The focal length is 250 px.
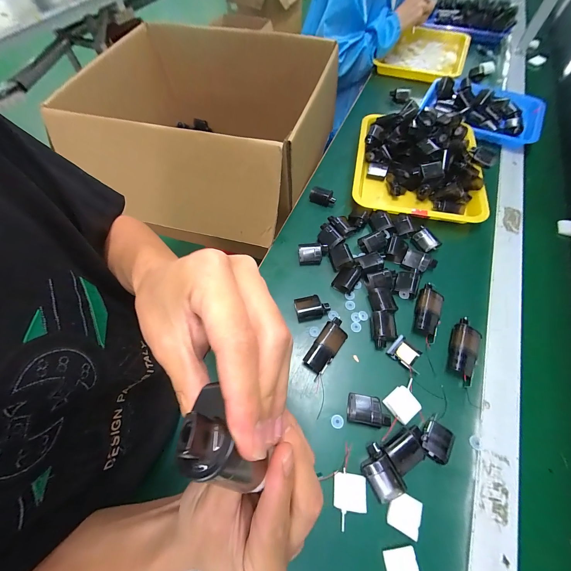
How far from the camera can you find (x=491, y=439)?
33.2 centimetres

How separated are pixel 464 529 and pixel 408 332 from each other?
9.31 inches

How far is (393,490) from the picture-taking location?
29.3 centimetres

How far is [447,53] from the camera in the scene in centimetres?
88.0

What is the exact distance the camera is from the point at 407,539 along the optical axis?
11.14 inches

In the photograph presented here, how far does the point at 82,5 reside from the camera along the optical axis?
1568 mm

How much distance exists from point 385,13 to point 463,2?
2.074 feet

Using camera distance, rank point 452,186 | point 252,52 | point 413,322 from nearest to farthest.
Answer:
point 413,322, point 452,186, point 252,52

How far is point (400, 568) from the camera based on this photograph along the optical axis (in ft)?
0.90

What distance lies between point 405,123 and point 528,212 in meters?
0.37

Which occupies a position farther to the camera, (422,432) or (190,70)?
(190,70)

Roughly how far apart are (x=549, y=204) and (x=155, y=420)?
0.88 metres

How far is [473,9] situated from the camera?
986 millimetres

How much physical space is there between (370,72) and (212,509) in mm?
1237

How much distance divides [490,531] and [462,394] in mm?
148

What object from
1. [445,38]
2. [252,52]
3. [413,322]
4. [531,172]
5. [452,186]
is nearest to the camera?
[413,322]

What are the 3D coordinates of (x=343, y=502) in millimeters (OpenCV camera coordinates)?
(69, 257, 293)

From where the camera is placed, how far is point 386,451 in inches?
12.41

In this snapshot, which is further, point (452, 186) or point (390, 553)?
point (452, 186)

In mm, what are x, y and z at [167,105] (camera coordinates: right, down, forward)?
(-402, -612, 840)

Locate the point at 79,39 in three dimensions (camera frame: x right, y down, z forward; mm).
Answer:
(-1433, -1710, 1719)

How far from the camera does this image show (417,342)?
0.39 metres

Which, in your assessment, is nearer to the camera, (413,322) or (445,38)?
(413,322)
